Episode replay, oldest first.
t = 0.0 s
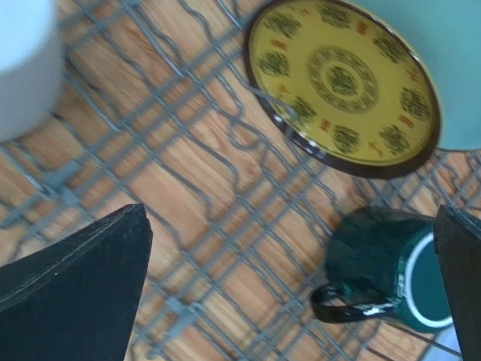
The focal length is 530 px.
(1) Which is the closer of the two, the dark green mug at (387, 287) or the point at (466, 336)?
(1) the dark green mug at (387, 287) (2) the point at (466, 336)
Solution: 2
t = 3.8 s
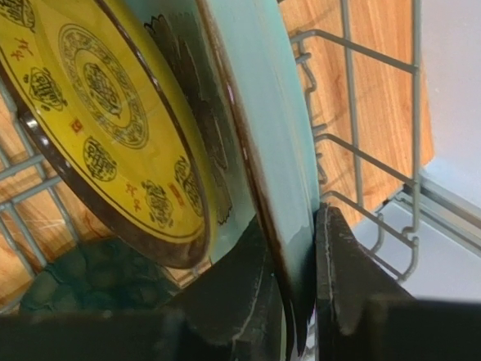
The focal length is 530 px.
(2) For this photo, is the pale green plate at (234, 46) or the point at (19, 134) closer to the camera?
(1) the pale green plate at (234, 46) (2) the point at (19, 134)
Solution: 1
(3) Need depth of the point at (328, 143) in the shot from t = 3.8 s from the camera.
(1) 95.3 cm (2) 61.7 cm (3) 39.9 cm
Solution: 3
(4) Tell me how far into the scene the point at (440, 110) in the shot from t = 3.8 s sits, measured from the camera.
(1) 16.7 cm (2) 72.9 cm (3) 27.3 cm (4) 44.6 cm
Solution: 4
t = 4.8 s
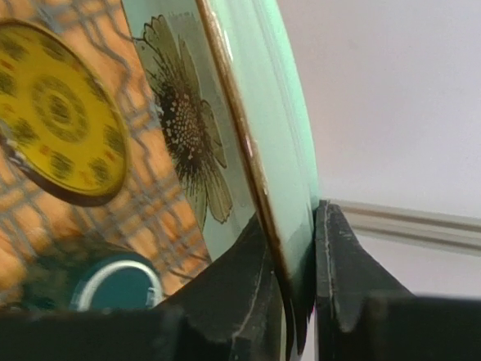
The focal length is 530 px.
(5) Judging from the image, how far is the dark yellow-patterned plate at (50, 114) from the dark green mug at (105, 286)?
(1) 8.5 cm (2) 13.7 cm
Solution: 2
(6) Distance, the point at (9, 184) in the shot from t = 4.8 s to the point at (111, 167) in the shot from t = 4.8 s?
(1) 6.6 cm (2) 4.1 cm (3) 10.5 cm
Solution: 3
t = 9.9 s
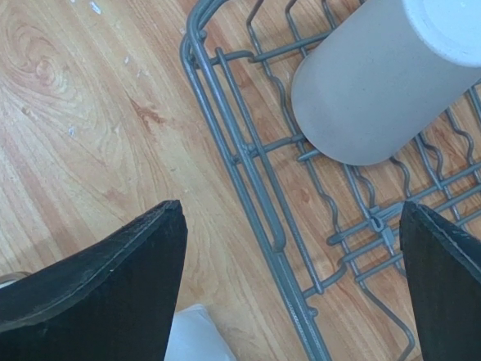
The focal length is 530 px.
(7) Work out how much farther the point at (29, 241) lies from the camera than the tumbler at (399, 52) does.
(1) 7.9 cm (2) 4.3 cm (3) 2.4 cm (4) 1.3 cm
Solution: 1
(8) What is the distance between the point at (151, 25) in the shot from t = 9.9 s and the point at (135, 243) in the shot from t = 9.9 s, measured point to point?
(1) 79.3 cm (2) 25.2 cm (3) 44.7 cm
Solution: 2
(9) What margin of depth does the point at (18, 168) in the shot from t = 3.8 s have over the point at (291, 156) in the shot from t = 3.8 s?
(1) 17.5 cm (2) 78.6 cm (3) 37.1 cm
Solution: 1
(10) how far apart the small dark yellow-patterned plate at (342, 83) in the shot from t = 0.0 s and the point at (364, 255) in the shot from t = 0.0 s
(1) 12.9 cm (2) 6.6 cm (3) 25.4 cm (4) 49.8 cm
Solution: 1
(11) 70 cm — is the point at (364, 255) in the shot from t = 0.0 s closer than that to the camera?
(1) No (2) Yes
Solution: 2
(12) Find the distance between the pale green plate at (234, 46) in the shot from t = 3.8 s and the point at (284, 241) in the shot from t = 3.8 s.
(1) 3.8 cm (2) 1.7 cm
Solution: 1
